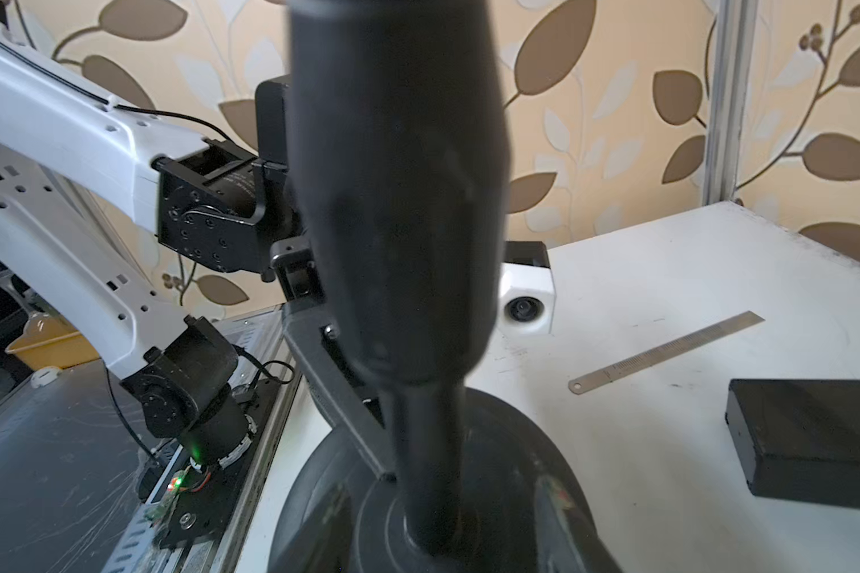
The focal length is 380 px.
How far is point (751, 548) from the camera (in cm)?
25.5
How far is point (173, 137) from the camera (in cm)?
26.9
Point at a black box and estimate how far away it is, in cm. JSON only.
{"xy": [840, 443], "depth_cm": 25.2}
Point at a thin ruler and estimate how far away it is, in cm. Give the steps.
Location: (722, 329)
Edge pixels: (569, 389), (758, 315)
Size in the image = sqrt((758 - 569)^2 + (389 - 315)^2) = 203 px
Actual size ≈ 21.7 cm
Depth = focal length * actual size / size in the image = 380 * 21.7 / 203 = 40.6 cm
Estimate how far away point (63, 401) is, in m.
0.642
